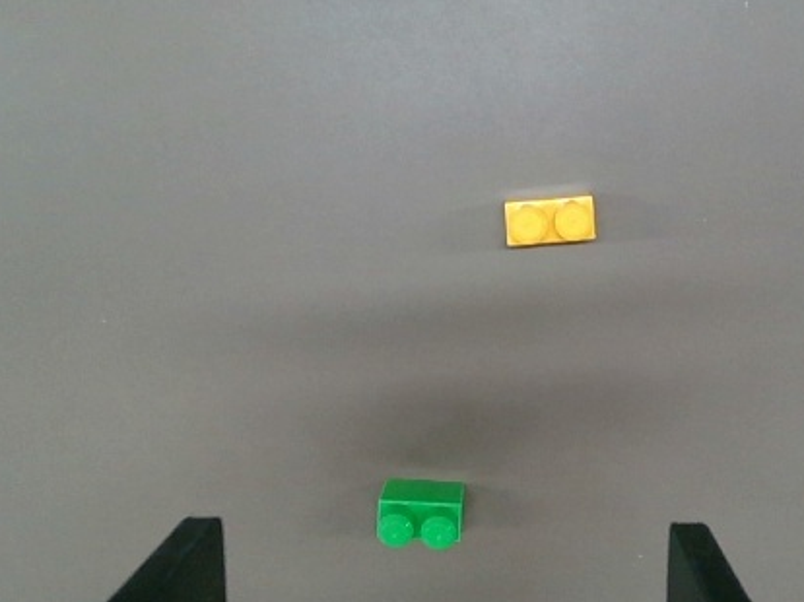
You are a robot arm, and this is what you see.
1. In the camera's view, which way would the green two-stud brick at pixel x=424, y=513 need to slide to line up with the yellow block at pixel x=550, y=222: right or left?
Right
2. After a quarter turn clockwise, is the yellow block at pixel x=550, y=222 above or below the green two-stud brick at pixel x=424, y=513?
Below
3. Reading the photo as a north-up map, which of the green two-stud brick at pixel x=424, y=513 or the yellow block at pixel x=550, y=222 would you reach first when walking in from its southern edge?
The green two-stud brick
